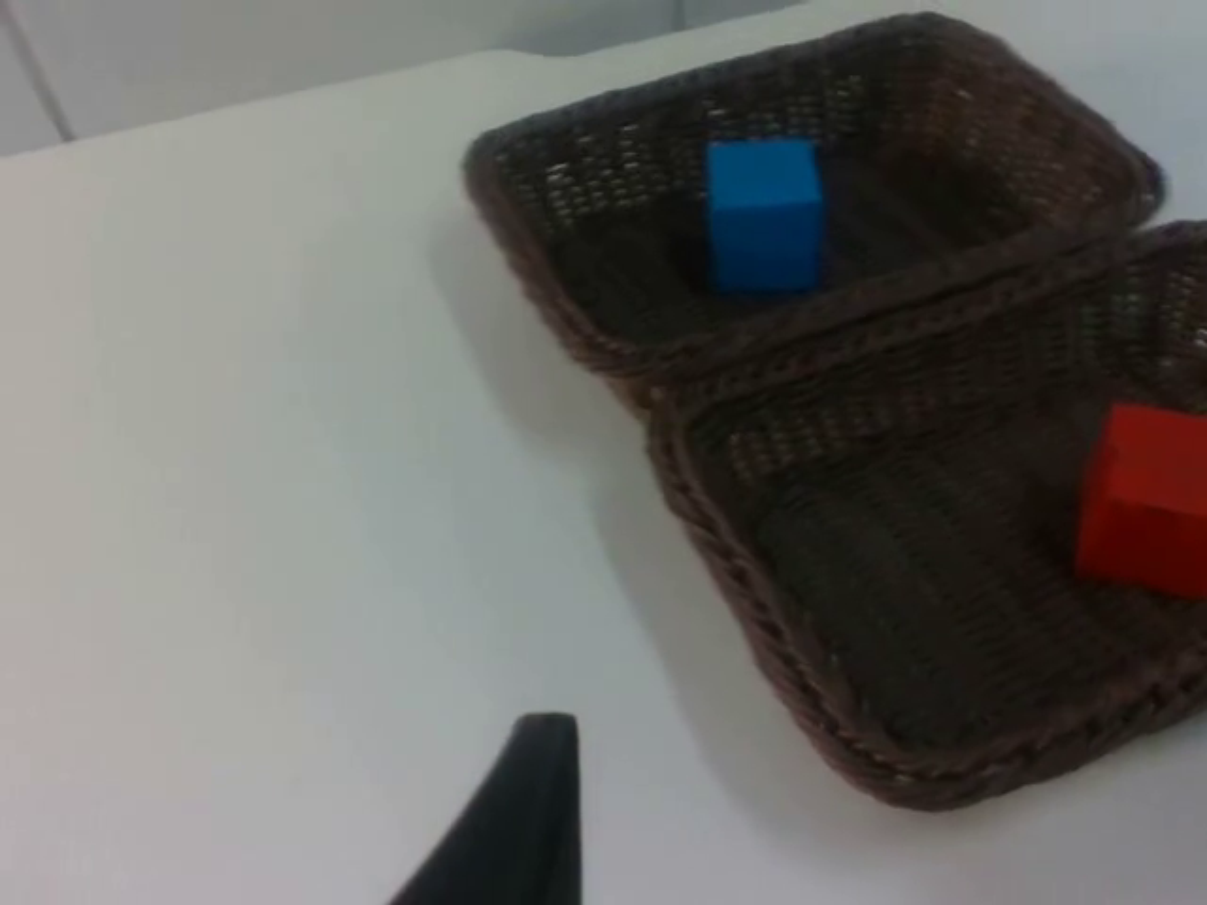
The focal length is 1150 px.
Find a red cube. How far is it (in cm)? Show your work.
Location: (1145, 479)
Edge pixels: (1141, 406), (1141, 583)
Size in pixels = 583 − 406 = 177 px
Actual size ≈ 6.7 cm
Depth = focal length × actual size ÷ size in pixels = 1150 × 6.7 ÷ 177 = 43.5 cm
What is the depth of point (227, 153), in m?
0.69
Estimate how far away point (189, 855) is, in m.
0.41
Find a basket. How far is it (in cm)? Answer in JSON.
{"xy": [874, 481], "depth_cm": 49.0}
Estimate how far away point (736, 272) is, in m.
0.55
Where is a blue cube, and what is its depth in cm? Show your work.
Location: (764, 183)
Edge pixels: (765, 140), (765, 291)
Size in pixels = 291 − 140 = 151 px
Actual size ≈ 7.1 cm
Depth = focal length × actual size ÷ size in pixels = 1150 × 7.1 ÷ 151 = 54.1 cm
